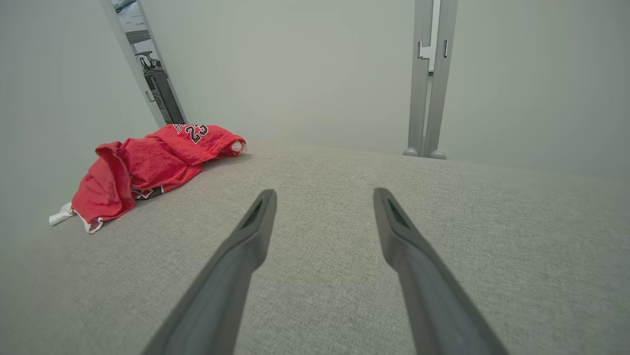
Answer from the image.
Query: What's the z-distance of the garment at 142,168 from the camera? Tell me briefly.
Result: From the viewpoint of this photo, the garment at 142,168 is 13.7 inches away.
Query: What depth would a depth sensor at the camera report for pixel 93,259? Tell me briefly.
Result: In camera coordinates, pixel 93,259 has a depth of 10.8 inches.
Query: Find out if pixel 279,333 is farther than 4.2 inches from the camera
Result: Yes.
Query: what is distance between the garment at 142,168 and pixel 521,222
Tell me briefly.
Result: Taking depth into account, the garment at 142,168 and pixel 521,222 are 18.3 inches apart.
Query: what is distance between pixel 279,333 and pixel 471,287
Tell me briefly.
Result: The estimated distance from pixel 471,287 to pixel 279,333 is 5.7 inches.
